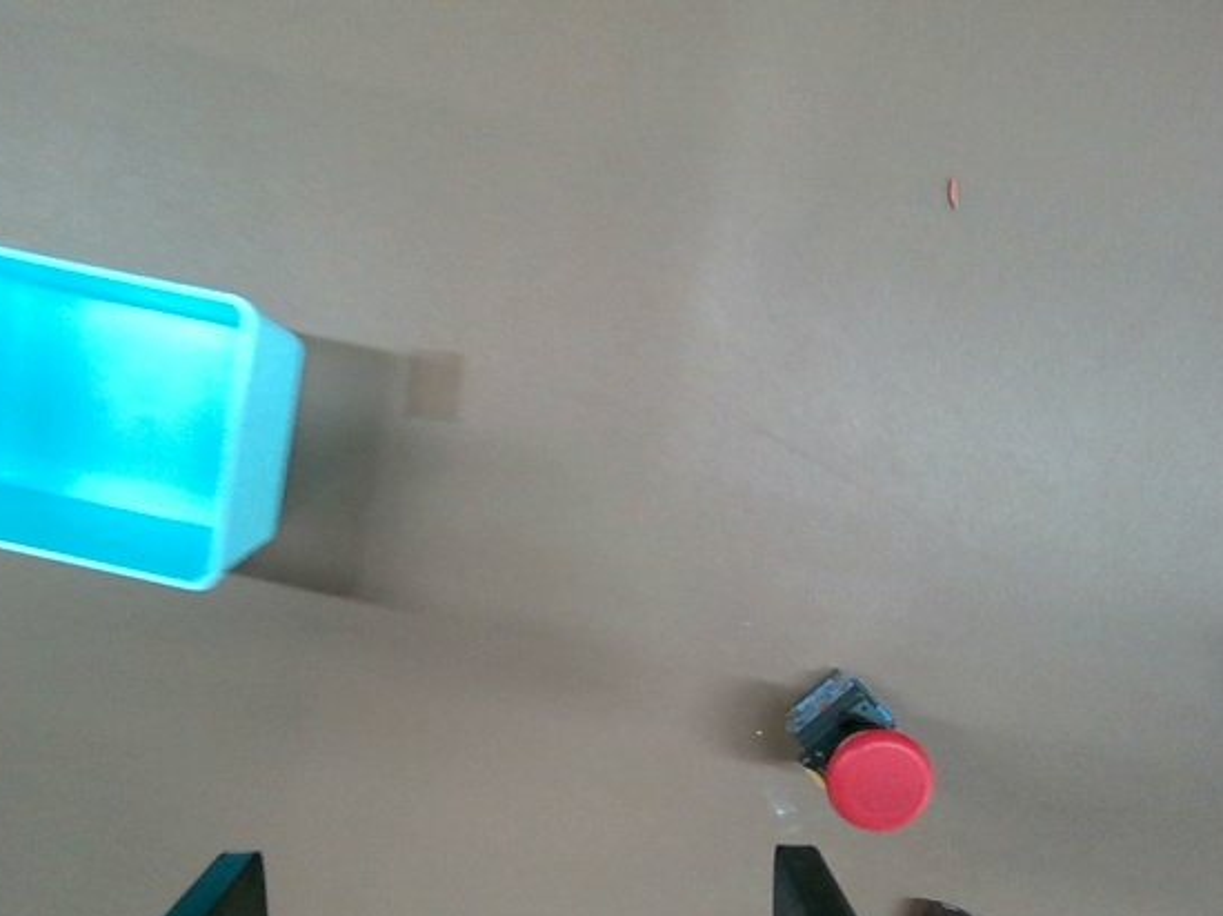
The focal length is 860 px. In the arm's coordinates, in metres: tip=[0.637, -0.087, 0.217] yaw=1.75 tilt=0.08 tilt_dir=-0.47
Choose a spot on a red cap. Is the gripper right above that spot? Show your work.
Red cap: pixel (879, 768)
Where the gripper would land: (578, 609)
Gap right in the picture ≈ 0.111 m
Gap up in the picture ≈ -0.043 m
Picture right, in the arm's axes = (cos(yaw), sin(yaw)) = (cos(1.75), sin(1.75)) = (-0.178, 0.984)
Picture up, in the arm's axes = (-sin(yaw), cos(yaw)) = (-0.984, -0.178)
Move = gap right × picture right + gap up × picture up = 0.111 × (-0.178, 0.984) + (-0.043) × (-0.984, -0.178) = (0.023, 0.117) m
Target = tip + move = (0.637, -0.087) + (0.023, 0.117) = (0.660, 0.030) m
Length of the move = √(0.023² + 0.117²) = 0.119 m
Lined up (within 0.02 m)? 0.119 ≥ 0.02, so no
